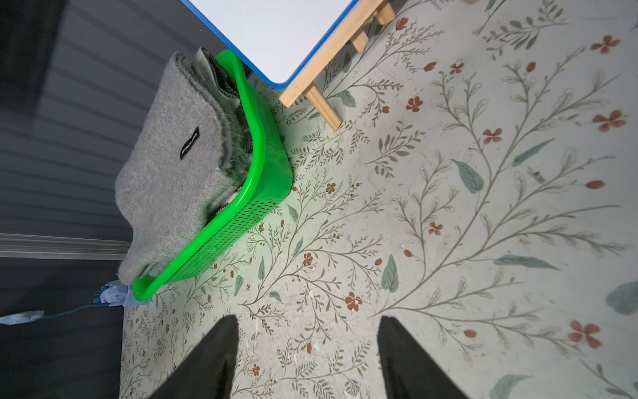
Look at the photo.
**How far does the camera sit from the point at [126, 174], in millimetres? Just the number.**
414

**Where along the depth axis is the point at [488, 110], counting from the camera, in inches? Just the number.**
8.5

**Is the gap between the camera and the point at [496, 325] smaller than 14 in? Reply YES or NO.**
YES

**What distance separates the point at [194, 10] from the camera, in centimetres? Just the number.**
21.3

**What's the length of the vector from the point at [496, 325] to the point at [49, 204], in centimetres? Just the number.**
90.9

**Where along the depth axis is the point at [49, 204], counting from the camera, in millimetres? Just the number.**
564

